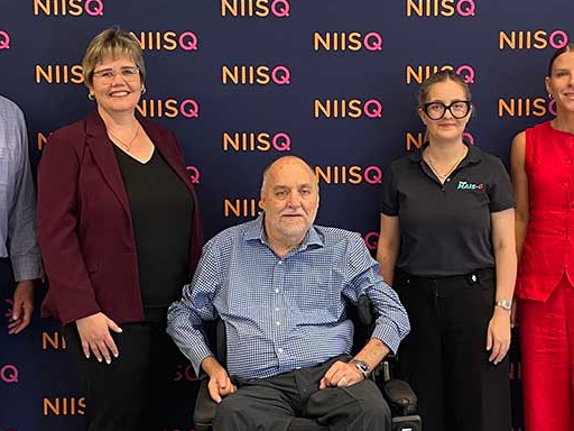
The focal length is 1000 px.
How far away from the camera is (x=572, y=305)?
10.8 ft

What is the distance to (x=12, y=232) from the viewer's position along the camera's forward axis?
135 inches

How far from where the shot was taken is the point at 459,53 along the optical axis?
143 inches

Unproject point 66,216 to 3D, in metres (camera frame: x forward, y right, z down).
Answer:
(3.17, -0.69, 0.00)

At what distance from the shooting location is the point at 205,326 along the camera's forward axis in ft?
12.3

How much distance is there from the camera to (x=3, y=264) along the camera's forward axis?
11.1 feet

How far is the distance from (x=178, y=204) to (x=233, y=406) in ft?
2.68

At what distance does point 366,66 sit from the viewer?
3643mm

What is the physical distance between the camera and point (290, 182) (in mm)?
2991

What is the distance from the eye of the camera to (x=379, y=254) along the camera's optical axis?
342cm

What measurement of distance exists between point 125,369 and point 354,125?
121 centimetres

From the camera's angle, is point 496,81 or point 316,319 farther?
point 496,81

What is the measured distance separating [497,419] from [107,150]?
61.5 inches

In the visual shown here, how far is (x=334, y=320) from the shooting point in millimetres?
3075

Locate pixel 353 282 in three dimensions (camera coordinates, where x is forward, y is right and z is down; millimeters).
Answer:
(3114, 208, 208)

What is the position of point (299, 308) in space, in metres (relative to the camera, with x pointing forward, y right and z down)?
(3.05, 0.04, 0.28)

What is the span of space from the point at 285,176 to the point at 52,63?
1158mm

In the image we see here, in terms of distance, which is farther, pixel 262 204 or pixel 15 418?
pixel 15 418

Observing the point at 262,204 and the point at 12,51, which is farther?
the point at 12,51

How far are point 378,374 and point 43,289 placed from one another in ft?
4.33

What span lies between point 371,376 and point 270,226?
0.55 m
